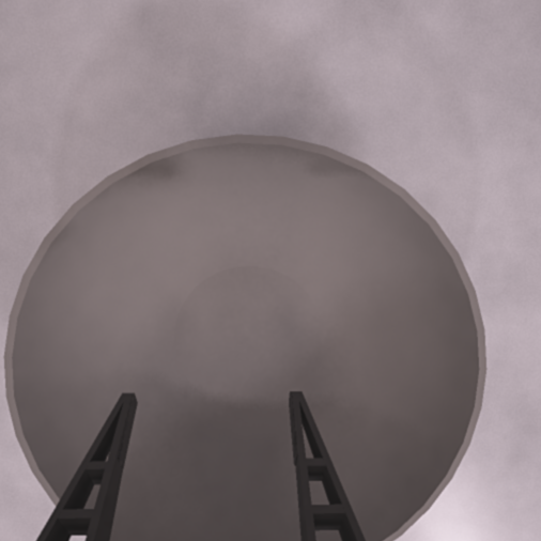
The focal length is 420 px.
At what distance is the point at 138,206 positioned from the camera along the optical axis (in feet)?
0.574

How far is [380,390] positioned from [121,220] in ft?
0.480

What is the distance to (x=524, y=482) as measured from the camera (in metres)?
0.244

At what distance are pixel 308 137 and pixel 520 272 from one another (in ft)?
0.426

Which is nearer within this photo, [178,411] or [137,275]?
[137,275]

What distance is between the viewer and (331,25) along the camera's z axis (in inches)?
7.69

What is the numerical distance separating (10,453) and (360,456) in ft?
0.602

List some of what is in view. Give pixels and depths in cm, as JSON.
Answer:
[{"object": "bowl", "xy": [236, 327], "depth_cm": 21.4}]

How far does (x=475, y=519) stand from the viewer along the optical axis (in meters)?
0.246

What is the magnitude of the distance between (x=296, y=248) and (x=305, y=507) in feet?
0.407

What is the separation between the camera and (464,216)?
0.215 metres

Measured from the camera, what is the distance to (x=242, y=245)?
0.206m

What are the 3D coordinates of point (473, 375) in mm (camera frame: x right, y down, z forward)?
(82, 43, 174)

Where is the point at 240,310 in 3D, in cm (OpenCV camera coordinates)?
(-1.5, 2.0, 21.3)

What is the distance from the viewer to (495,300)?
0.224 metres

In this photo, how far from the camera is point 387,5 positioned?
0.641 ft
